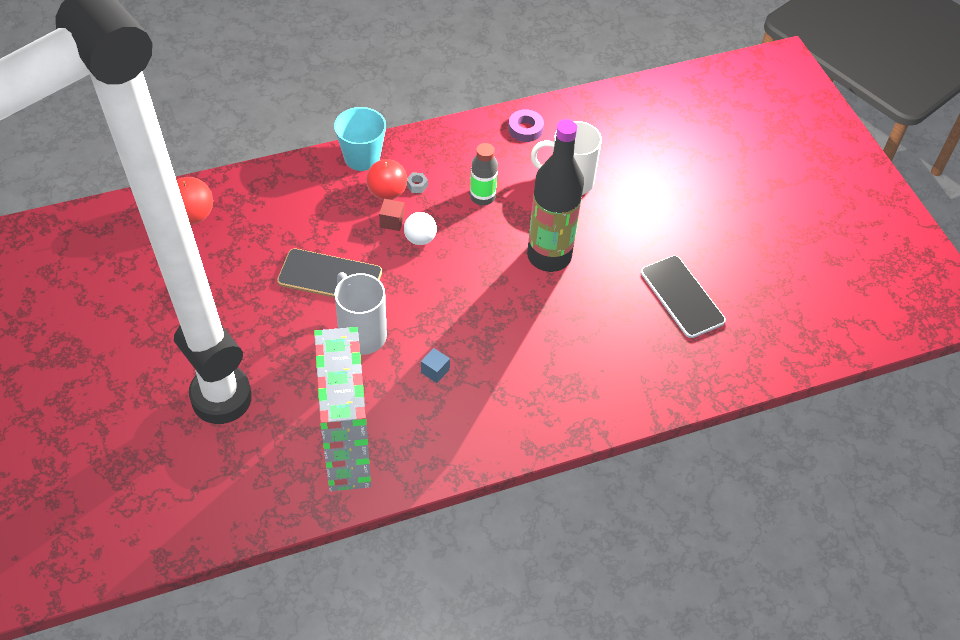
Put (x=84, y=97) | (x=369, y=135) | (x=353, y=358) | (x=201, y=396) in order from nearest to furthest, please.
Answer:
(x=353, y=358) → (x=201, y=396) → (x=369, y=135) → (x=84, y=97)

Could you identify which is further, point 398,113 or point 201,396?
point 398,113

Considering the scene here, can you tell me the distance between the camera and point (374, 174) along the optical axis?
203.5 centimetres

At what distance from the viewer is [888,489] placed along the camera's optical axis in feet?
8.563

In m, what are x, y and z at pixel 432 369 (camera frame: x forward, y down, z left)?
(1.842, 0.076, 0.073)

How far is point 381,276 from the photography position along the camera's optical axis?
6.502 ft

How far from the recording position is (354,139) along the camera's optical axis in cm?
213.5

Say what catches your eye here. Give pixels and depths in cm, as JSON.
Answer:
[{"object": "box", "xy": [342, 408], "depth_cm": 160.3}]

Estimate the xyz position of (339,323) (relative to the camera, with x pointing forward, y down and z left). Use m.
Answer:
(1.852, 0.005, 0.216)

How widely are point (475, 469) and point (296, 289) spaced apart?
436 mm

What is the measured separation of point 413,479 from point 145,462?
1.293ft

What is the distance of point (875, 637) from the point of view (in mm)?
2413

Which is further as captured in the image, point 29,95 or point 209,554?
point 209,554

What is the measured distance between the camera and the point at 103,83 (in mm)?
1250

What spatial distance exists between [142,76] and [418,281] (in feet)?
2.534

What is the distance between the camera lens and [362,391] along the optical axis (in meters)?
1.620

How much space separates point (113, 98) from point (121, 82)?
0.123ft

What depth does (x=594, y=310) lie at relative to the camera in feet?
6.425
